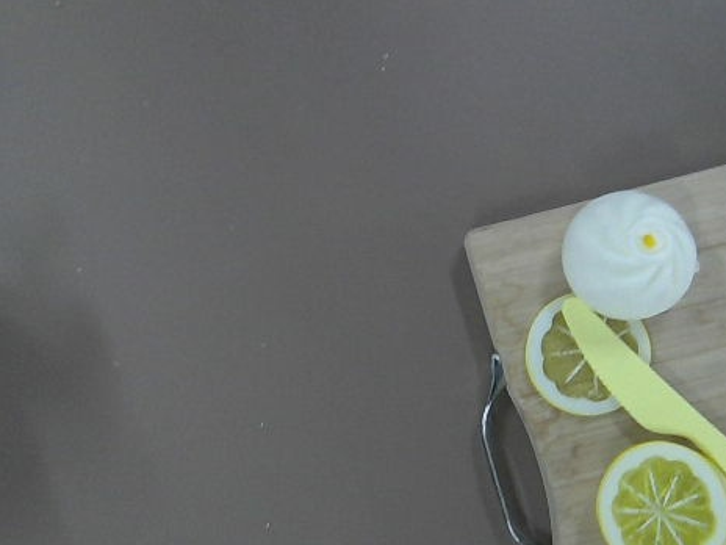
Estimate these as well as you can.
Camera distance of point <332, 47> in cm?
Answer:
39.3
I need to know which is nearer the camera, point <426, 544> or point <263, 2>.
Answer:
point <426, 544>
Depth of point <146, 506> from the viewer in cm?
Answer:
35.5
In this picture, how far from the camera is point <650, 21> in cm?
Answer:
38.3
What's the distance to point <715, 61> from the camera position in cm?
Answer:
37.6
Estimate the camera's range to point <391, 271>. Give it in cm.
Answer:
36.8
